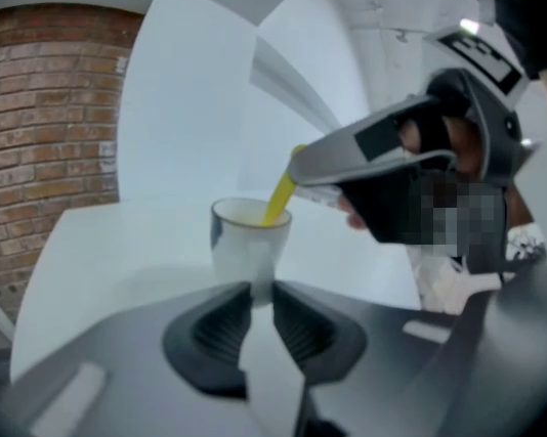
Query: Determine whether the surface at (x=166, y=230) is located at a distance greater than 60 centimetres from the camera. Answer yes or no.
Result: No.
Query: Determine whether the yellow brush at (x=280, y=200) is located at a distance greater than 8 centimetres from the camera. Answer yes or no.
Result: Yes.
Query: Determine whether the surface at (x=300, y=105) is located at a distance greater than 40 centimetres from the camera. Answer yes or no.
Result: Yes.
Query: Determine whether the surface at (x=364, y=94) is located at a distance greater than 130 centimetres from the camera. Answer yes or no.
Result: Yes.
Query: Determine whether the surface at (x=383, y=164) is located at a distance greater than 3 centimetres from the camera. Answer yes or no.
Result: Yes.
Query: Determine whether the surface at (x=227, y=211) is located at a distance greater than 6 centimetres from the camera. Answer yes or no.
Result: Yes.
